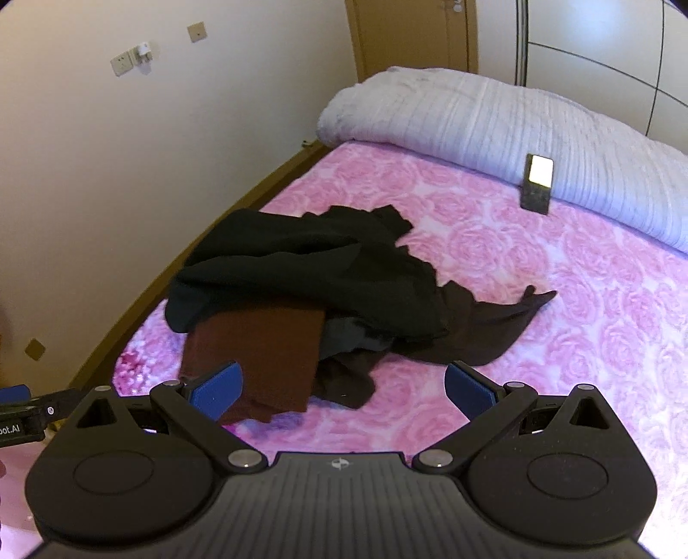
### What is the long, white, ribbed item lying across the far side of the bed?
It is a rolled or folded blanket.

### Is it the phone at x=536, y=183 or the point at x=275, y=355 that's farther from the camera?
phone at x=536, y=183

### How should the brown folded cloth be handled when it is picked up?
Pinch a fold and lift gently.

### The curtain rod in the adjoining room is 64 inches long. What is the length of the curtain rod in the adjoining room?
The curtain rod in the adjoining room is 64 inches long.

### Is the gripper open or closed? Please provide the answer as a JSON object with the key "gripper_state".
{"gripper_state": "open"}

